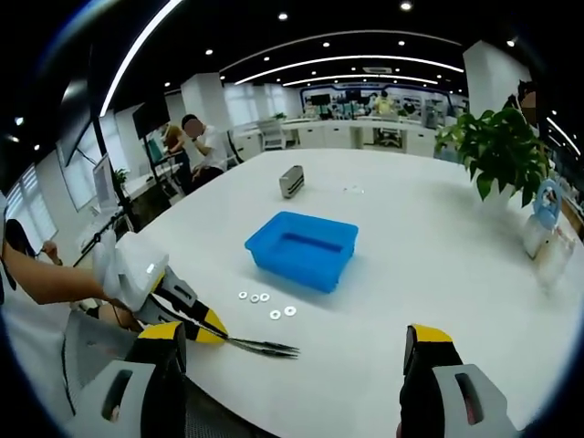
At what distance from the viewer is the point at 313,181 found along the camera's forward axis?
648mm

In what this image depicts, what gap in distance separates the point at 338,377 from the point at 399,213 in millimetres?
388

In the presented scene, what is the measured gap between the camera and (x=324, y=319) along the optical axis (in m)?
0.246

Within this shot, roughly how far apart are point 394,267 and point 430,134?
94.05 inches

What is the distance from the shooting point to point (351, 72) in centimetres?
378.2

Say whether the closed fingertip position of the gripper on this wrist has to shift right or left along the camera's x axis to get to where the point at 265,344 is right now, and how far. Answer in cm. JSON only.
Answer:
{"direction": "left", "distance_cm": 4.2}

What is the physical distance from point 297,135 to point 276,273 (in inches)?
112.90

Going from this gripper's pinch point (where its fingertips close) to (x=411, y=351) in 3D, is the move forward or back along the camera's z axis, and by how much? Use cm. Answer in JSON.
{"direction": "back", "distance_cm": 5.7}

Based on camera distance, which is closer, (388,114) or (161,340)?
(161,340)

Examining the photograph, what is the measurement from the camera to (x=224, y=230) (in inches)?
18.65

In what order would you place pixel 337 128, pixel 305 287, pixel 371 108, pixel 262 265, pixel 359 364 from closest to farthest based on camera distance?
pixel 359 364 → pixel 305 287 → pixel 262 265 → pixel 337 128 → pixel 371 108

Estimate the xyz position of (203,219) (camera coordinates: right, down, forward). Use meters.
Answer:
(-0.278, -0.040, 0.548)

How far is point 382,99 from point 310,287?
4.928 meters

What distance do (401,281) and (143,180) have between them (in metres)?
2.668

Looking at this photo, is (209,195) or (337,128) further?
(337,128)

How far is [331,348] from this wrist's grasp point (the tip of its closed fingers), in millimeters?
128

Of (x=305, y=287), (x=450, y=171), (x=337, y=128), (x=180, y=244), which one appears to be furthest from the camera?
(x=337, y=128)

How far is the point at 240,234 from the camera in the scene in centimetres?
44.8

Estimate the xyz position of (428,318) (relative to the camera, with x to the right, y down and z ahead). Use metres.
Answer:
(0.192, 0.123, 0.207)

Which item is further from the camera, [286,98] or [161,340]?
[286,98]

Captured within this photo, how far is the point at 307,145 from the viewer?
251.9 centimetres

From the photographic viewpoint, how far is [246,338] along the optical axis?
235 mm

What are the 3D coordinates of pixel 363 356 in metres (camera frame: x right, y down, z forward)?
(0.085, 0.153, 0.192)

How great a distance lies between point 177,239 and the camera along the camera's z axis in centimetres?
48.0

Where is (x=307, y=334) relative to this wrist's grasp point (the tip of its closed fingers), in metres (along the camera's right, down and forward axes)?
(0.013, 0.074, 0.107)

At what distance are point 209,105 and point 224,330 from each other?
3.869 metres

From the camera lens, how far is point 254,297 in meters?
0.295
